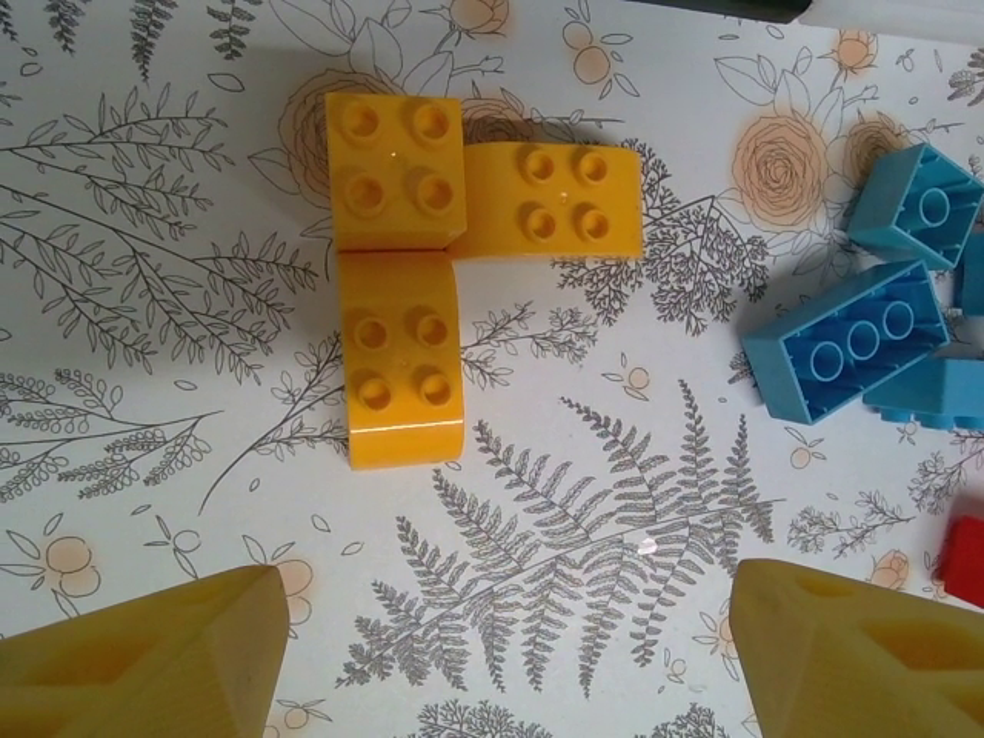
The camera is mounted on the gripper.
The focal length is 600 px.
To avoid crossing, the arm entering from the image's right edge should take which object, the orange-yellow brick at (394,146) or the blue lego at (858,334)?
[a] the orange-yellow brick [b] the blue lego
[b] the blue lego

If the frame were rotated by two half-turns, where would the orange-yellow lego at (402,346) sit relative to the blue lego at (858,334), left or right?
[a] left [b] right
[a] left

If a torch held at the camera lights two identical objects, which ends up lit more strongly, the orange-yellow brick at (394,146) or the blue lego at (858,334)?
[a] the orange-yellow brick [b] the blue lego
[a] the orange-yellow brick

